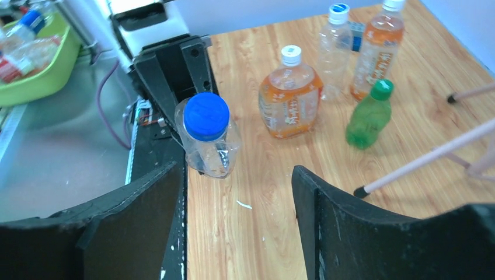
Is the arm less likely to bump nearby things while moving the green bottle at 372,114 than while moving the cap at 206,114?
no
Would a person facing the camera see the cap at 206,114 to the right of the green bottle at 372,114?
yes
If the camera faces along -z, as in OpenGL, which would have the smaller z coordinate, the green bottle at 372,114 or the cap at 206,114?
the green bottle
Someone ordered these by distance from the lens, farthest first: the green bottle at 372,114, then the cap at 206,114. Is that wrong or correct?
correct
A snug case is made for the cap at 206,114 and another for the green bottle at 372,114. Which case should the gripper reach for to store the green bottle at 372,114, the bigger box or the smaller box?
the bigger box
